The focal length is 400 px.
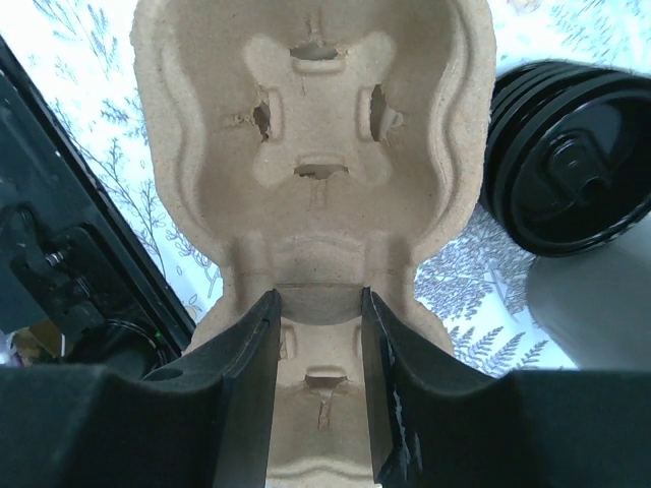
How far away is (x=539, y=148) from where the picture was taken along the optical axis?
170 millimetres

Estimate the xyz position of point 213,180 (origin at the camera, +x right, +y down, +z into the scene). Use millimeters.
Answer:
(-39, -24, 140)

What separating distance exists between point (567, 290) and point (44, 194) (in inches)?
13.52

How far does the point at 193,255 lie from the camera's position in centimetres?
28.0

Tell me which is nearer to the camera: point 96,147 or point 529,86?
point 529,86

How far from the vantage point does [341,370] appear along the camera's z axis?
0.20 meters

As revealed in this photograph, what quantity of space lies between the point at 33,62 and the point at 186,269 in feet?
0.51

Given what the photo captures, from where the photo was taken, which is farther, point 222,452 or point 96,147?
point 96,147

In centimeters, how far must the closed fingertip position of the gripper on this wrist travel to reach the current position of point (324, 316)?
0.7

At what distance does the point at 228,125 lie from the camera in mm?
141

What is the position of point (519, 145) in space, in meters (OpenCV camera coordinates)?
(0.084, -0.045, 0.172)

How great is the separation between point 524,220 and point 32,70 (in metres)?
0.29

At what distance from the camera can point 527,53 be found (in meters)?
0.23

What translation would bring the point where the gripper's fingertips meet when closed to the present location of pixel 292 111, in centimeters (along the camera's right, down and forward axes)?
(-1.2, -7.3, 0.8)

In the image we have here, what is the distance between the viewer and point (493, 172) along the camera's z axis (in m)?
0.19

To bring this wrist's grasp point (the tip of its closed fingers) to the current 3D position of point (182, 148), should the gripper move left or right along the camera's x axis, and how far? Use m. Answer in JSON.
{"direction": "left", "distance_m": 0.044}

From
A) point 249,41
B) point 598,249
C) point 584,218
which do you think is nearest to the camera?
point 249,41

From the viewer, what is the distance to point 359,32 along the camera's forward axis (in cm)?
14.0

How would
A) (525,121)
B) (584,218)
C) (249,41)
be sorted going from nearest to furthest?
(249,41) → (525,121) → (584,218)

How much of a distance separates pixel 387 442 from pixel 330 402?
0.12 meters

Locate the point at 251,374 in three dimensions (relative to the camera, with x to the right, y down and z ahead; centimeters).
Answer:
(-1.6, 2.7, 8.6)

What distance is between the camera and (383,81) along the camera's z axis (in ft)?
0.49

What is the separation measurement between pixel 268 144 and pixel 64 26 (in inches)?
6.64

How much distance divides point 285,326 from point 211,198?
75 mm

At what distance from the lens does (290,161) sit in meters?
0.16

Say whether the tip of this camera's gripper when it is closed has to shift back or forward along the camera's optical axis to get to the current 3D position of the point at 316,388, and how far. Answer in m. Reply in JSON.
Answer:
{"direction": "forward", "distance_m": 0.056}
